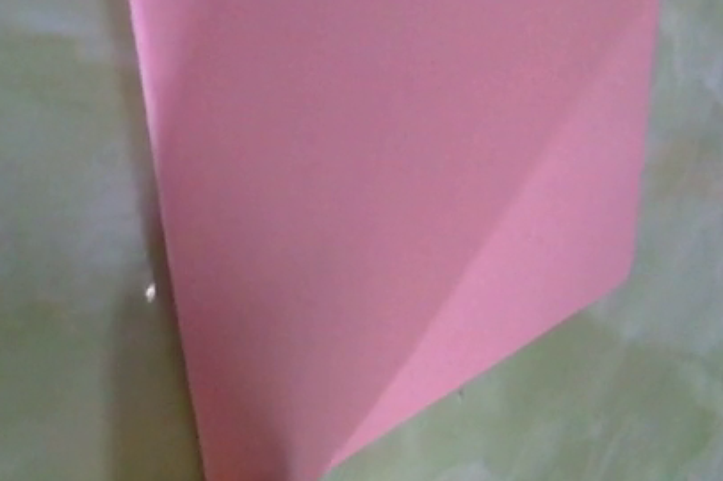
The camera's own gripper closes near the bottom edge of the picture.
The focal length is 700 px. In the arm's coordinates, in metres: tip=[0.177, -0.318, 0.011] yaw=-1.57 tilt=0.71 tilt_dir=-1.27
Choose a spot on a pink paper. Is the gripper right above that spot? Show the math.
Pink paper: at (398, 27)
Spot straight below the gripper: (296, 478)
Gap right in the image ≈ 0.011 m
Gap up in the image ≈ 0.058 m
Image right, in the arm's axes = (cos(yaw), sin(yaw)) = (cos(-1.57), sin(-1.57)) = (0.001, -1.000)
Image up, in the arm's axes = (-sin(yaw), cos(yaw)) = (1.000, 0.001)
Move = gap right × image right + gap up × image up = 0.011 × (0.001, -1.000) + 0.058 × (1.000, 0.001) = (0.058, -0.011) m
Target = tip + move = (0.177, -0.318) + (0.058, -0.011) = (0.235, -0.329) m
Length of the move = √(0.058² + (-0.011)²) = 0.059 m
Lined up (within 0.02 m)? 0.059 ≥ 0.02, so no
